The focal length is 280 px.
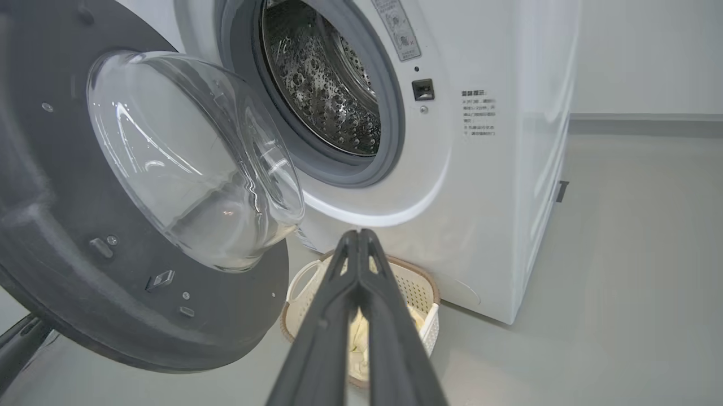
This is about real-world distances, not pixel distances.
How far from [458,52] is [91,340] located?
0.339 meters

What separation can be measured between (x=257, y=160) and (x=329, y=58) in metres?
0.363

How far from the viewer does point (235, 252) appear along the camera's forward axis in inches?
11.85

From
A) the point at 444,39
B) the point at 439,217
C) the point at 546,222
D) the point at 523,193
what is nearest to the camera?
the point at 444,39

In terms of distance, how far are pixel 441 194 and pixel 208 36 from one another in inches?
16.90

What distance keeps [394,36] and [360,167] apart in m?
0.228

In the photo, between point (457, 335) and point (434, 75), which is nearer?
point (434, 75)

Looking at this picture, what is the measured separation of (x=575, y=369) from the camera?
43.9cm

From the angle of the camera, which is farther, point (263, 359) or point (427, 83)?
point (263, 359)

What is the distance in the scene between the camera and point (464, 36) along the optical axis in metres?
0.217

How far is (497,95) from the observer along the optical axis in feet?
0.767

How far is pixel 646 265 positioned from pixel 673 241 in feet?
0.287

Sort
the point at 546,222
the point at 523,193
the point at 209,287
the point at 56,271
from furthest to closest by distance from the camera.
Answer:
the point at 546,222
the point at 523,193
the point at 209,287
the point at 56,271

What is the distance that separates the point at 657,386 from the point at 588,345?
0.323ft

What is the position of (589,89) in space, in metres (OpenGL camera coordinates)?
(0.610, 0.297, -0.718)

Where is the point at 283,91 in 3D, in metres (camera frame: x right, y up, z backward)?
(-0.138, 0.202, -0.512)

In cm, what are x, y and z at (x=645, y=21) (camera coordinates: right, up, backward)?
(62.9, 39.6, -57.2)

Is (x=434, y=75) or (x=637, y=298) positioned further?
(x=637, y=298)

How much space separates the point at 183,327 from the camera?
0.226 meters

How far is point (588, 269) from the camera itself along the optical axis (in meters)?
0.548

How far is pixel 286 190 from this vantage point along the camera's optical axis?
35.4cm

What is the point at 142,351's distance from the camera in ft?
0.655

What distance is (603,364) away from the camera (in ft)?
1.413
